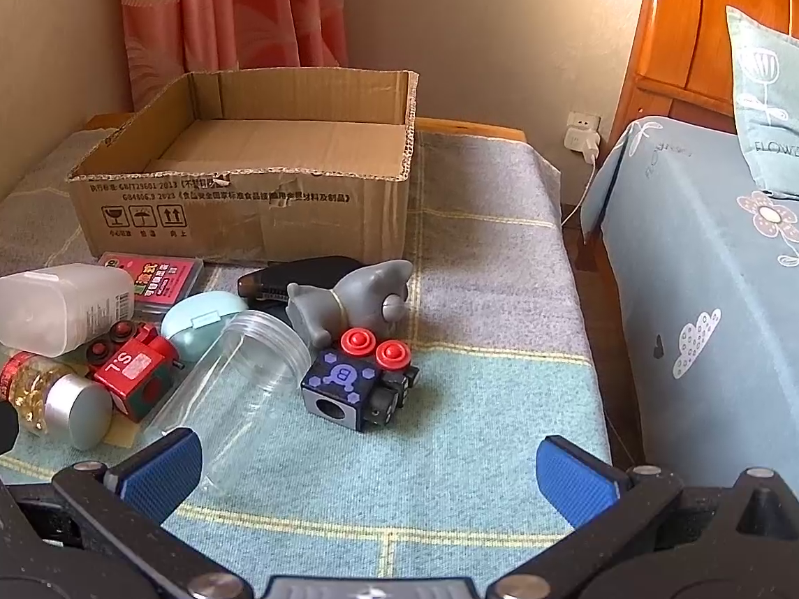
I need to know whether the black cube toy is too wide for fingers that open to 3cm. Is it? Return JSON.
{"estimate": true}
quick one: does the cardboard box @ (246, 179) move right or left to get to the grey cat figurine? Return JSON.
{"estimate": "right"}
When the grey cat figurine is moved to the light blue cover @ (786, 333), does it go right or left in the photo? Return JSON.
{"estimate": "right"}
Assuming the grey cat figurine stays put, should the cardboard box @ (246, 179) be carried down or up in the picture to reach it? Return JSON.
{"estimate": "down"}
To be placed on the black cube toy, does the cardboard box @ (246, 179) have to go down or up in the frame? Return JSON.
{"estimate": "down"}
